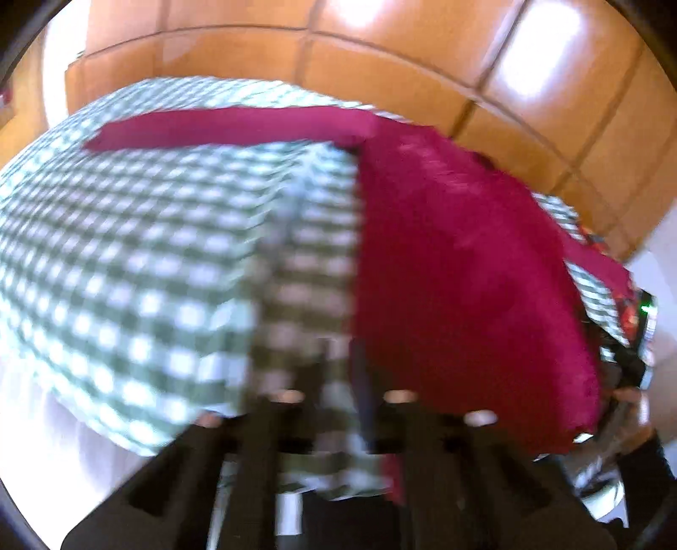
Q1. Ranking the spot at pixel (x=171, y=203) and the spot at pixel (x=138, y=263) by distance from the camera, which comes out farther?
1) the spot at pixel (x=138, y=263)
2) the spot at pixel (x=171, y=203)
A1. 2

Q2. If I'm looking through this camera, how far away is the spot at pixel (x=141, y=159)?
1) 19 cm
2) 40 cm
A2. 1

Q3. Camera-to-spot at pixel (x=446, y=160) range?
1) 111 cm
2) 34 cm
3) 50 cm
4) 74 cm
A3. 2

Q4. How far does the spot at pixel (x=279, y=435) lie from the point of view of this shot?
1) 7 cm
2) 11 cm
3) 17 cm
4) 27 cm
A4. 1

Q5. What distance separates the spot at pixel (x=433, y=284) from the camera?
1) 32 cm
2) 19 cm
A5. 2

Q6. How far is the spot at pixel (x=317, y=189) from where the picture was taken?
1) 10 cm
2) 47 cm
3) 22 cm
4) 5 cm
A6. 3

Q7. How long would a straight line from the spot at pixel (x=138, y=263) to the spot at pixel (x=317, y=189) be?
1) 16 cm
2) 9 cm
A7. 1

